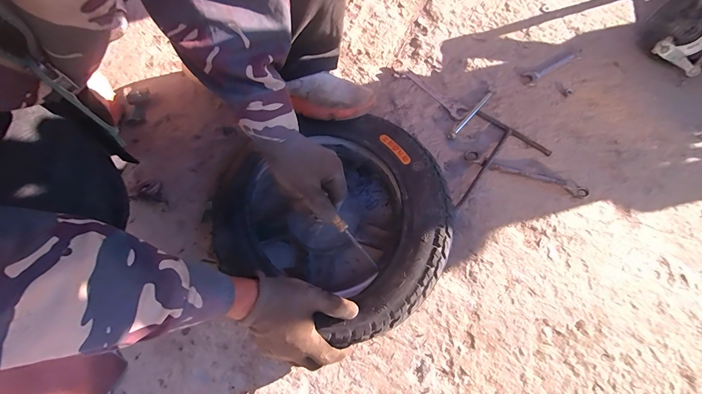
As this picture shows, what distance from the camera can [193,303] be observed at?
0.330 m

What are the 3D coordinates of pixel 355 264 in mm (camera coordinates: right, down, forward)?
(8, 112, 515)

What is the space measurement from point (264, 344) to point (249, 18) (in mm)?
393

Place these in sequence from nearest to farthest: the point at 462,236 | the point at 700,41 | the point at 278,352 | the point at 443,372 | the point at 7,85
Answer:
the point at 7,85, the point at 278,352, the point at 443,372, the point at 462,236, the point at 700,41

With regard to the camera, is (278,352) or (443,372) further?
(443,372)

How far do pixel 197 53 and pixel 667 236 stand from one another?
2.549ft

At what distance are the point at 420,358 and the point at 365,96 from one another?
42.0 cm

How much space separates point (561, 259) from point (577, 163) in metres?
0.188

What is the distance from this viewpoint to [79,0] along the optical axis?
0.171m

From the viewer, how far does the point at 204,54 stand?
0.329 metres

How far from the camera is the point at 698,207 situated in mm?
556

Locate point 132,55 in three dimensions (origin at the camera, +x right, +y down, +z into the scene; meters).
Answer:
(-0.442, -0.286, 0.630)

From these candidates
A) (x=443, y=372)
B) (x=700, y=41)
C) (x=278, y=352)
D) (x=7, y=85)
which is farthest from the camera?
(x=700, y=41)

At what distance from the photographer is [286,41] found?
1.175ft

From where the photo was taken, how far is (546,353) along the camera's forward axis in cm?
47.8

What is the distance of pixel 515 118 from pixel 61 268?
703 millimetres

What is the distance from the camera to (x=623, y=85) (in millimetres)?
640

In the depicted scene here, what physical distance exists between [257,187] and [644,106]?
76.6 cm

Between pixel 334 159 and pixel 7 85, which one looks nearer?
pixel 7 85

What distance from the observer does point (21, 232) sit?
10.35 inches

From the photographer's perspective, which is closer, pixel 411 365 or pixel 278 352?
pixel 278 352

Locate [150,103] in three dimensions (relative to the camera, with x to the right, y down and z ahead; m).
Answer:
(-0.383, -0.178, 0.593)

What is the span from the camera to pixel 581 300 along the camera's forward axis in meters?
0.503
